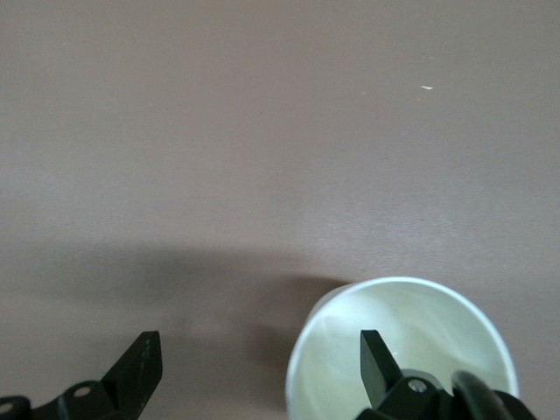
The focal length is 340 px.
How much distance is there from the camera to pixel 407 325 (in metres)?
0.18

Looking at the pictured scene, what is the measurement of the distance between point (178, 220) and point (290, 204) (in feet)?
0.23

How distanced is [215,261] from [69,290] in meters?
0.09

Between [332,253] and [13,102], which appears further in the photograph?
[13,102]

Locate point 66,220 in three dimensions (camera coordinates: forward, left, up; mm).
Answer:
(211, 135, -6)

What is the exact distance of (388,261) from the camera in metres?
0.20

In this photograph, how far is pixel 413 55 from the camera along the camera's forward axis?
0.21 m

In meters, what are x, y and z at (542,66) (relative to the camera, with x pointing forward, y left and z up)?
(0.206, -0.159, 0.089)

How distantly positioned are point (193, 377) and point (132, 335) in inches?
1.74

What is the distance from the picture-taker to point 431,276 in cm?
19.4

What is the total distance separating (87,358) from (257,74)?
202mm

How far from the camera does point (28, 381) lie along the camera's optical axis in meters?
0.20

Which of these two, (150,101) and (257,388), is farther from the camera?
(150,101)

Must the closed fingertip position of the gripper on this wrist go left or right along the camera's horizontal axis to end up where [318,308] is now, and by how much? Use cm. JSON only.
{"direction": "right", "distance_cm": 3.0}

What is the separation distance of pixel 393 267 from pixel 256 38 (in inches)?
6.61

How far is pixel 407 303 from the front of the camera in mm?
184

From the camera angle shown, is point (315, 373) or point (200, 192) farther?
point (200, 192)

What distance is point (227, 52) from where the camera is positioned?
219 millimetres

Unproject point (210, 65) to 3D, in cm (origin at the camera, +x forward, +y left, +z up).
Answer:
(21.9, 4.6, 9.5)

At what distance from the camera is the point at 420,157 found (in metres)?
0.20

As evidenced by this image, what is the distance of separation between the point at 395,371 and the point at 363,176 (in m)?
0.12

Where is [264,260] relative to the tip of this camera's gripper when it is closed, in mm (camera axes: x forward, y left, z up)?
(37, -1, 31)

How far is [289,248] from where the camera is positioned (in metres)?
0.20

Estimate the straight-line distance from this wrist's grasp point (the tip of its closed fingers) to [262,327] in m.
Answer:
0.03

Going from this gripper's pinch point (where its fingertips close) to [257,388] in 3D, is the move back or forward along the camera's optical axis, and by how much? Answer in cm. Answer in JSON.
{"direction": "forward", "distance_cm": 2.8}
